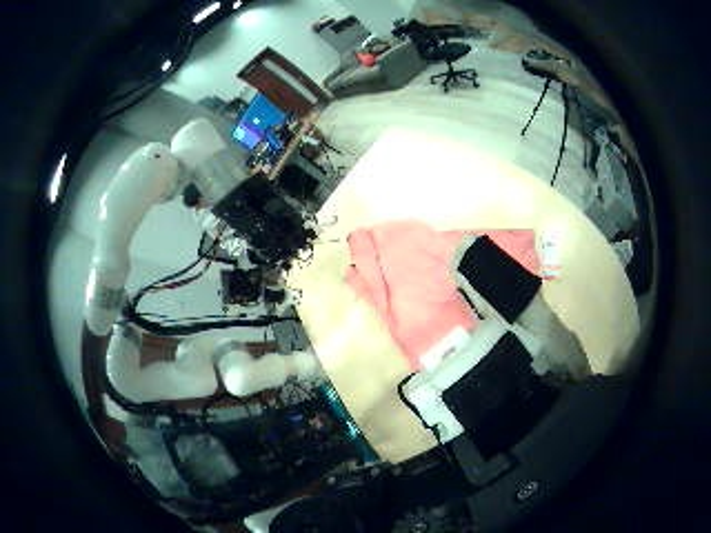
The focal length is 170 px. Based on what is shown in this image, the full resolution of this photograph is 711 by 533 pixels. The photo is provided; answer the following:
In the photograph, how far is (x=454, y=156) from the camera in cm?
36.5

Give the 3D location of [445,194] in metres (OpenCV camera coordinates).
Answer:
(0.239, -0.170, 0.365)

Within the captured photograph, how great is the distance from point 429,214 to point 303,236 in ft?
1.000

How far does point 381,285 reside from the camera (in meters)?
0.353

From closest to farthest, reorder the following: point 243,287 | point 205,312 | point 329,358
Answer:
1. point 243,287
2. point 329,358
3. point 205,312

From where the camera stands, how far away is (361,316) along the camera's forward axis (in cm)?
43.0

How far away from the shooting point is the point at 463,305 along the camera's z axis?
259mm

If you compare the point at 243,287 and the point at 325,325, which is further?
the point at 325,325

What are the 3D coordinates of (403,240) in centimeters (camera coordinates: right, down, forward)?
(11.9, -4.8, 36.2)

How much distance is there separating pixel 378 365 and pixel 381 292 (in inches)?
7.42

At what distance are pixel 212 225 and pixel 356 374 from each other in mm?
1399

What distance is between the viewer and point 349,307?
458mm

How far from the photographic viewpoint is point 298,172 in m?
2.037

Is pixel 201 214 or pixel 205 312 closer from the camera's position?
pixel 201 214

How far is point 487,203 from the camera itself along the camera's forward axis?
297 mm

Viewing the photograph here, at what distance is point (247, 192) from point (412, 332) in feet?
1.216

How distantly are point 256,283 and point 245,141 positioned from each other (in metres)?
2.240

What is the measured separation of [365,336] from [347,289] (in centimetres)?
13.9

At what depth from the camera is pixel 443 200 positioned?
36.6 cm

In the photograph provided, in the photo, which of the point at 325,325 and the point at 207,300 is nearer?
the point at 325,325

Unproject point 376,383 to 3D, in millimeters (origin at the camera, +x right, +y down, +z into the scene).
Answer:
(66, 297, 353)

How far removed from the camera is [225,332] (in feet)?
4.443

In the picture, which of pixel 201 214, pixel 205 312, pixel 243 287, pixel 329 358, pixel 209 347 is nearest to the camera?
pixel 243 287
